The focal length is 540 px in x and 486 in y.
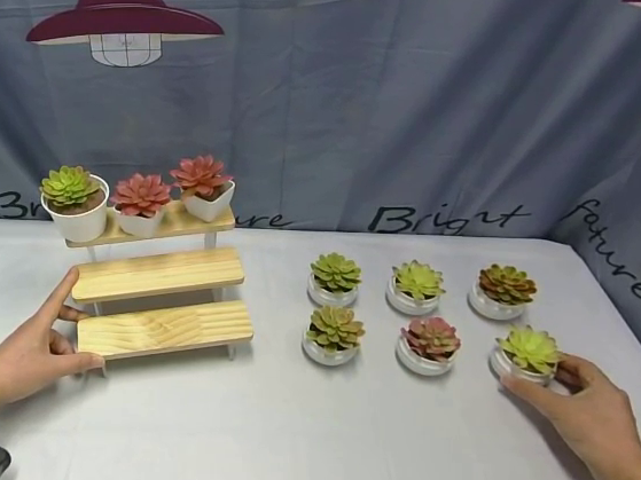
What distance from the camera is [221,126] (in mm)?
652

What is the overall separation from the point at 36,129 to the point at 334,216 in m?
0.440

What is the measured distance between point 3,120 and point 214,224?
0.979ft

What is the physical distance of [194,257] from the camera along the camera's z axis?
2.079 ft

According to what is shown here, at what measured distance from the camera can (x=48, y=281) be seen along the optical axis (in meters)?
0.680

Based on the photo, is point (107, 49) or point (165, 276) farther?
point (165, 276)

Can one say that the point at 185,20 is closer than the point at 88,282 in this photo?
Yes

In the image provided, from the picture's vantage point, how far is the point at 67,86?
0.542 meters

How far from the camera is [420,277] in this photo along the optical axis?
2.410 ft

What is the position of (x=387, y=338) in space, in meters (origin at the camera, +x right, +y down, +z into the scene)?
(0.074, 0.129, 0.717)

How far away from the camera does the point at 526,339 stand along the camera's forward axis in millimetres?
694

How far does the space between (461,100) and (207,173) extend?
313mm

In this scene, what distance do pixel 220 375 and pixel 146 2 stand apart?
47.0cm

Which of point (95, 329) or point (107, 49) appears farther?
point (95, 329)

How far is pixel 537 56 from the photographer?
0.645m

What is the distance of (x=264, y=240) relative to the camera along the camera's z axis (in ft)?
2.671

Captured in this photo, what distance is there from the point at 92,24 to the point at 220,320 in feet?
1.285

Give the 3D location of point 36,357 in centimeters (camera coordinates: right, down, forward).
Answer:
(-28.3, 13.7, 51.2)

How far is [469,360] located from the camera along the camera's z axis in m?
0.728

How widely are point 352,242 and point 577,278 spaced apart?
11.39 inches

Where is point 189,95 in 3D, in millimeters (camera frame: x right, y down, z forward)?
(-147, -186, 602)
